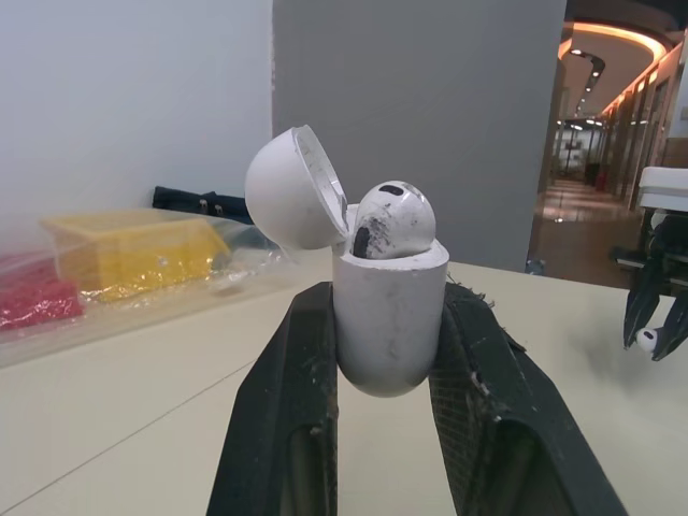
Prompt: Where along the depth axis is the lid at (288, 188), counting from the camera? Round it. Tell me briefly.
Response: About 7 cm.

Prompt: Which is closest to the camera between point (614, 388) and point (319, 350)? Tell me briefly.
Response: point (319, 350)

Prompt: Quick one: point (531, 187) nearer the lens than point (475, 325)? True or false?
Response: False

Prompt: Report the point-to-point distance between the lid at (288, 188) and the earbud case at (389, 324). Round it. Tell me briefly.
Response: roughly 3 cm

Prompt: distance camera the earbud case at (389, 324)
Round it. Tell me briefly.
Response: About 7 cm from the camera.

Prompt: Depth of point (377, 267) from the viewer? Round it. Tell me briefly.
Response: Close to 7 cm.

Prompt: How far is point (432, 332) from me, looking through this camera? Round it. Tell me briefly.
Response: Close to 8 cm.

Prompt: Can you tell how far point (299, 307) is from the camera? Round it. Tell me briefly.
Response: The camera is 8 cm from point (299, 307).

